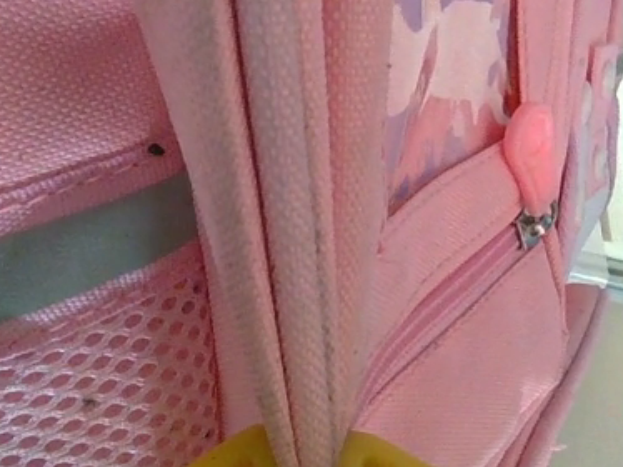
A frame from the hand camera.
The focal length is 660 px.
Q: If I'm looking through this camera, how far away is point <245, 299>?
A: About 7.1 centimetres
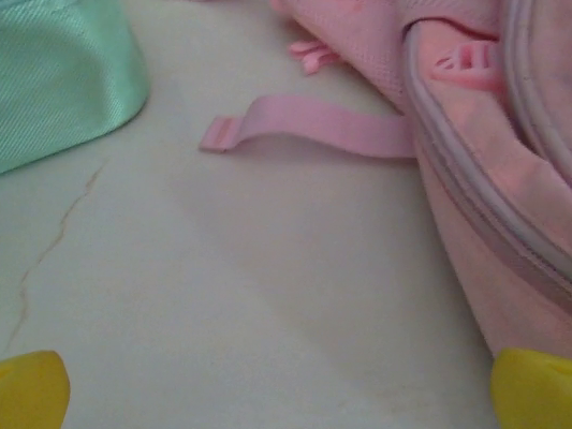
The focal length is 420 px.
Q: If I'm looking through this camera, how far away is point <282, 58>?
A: About 26.7 centimetres
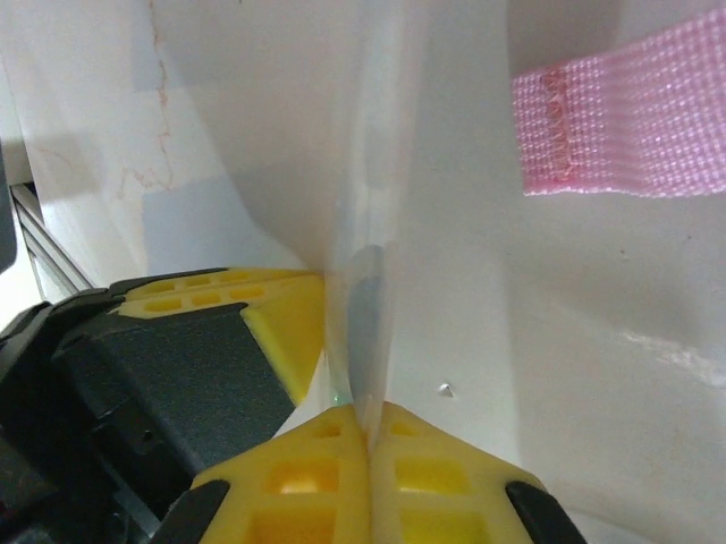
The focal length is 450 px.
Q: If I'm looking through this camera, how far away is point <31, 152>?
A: About 34.2 centimetres
